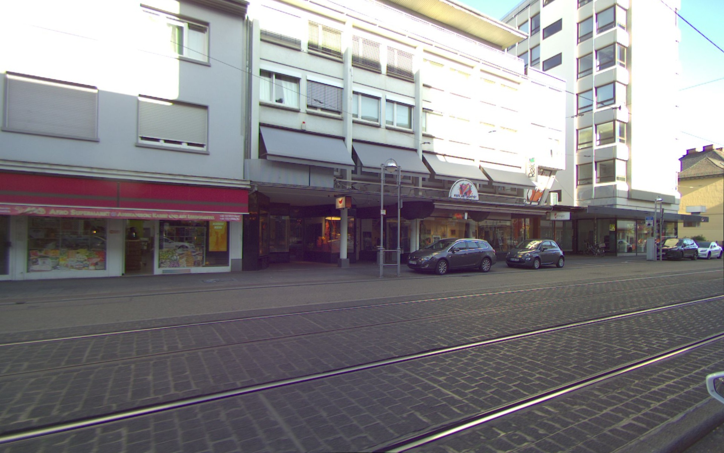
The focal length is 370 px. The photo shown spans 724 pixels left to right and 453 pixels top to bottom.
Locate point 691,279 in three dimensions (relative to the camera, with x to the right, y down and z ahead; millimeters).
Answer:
(11259, 1673, 12820)

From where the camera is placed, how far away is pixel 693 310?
24.3 ft

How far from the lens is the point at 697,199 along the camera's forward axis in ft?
151

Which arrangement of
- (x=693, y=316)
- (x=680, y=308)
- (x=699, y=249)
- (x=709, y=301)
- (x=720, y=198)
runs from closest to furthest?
1. (x=693, y=316)
2. (x=680, y=308)
3. (x=709, y=301)
4. (x=699, y=249)
5. (x=720, y=198)

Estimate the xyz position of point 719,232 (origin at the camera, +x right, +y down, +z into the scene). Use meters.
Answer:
(42.48, 0.39, 44.48)

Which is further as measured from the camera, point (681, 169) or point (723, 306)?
point (681, 169)

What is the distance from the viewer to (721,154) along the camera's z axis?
190 ft

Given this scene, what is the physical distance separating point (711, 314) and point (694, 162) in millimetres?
54913

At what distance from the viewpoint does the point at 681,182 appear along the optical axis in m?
47.3

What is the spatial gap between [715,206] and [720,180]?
3.04 metres

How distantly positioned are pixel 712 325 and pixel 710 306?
2200mm

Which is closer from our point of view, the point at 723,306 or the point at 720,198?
the point at 723,306

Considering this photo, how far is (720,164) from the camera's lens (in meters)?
48.4

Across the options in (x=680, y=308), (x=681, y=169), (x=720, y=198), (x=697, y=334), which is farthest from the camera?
(x=681, y=169)

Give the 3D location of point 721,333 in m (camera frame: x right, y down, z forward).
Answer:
(5.40, 1.51, 5.61)

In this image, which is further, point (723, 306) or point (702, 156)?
point (702, 156)

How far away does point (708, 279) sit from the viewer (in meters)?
12.6

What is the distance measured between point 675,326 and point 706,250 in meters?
34.3

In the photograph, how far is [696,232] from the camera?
1809 inches

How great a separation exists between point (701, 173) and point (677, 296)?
163 feet

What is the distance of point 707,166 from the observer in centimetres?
4584

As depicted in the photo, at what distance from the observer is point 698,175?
45.7 meters

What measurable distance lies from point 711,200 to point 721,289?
47640mm
